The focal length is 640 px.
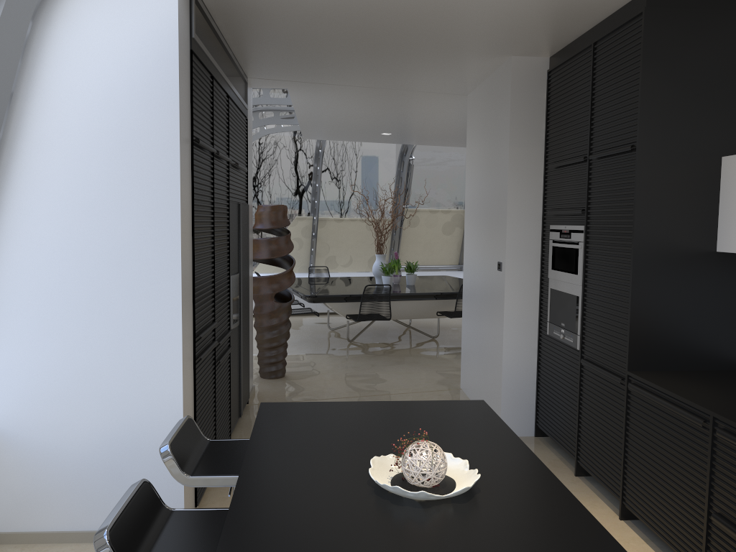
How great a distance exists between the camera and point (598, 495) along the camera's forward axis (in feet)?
12.9

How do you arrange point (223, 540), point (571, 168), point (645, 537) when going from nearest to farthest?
point (223, 540), point (645, 537), point (571, 168)

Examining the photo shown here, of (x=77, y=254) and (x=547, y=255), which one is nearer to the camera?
(x=77, y=254)

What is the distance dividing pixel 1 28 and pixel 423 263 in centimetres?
979

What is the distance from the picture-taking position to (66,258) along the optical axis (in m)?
3.16

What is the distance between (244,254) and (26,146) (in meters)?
2.39

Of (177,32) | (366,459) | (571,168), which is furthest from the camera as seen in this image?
(571,168)

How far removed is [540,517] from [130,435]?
2.26m

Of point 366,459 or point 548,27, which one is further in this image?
point 548,27

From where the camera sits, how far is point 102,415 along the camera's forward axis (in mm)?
3234

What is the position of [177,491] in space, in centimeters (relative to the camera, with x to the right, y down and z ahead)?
(-98, 111, 329)

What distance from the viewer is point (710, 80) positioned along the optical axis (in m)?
3.42

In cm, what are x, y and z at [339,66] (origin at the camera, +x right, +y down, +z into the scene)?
(-23, -168, 512)

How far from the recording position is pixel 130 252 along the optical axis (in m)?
3.17

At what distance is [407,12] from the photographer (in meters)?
3.78

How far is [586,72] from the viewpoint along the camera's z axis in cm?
409

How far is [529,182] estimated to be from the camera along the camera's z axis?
15.8 feet

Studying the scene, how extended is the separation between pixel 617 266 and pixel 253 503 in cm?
266

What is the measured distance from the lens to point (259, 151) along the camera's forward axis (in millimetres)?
10664

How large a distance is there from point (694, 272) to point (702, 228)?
0.25m

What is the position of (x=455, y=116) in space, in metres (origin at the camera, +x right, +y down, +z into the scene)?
(1.02, -1.86, 7.41)

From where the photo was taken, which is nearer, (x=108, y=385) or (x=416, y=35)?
(x=108, y=385)

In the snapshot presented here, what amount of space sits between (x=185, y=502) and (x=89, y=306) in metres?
1.13
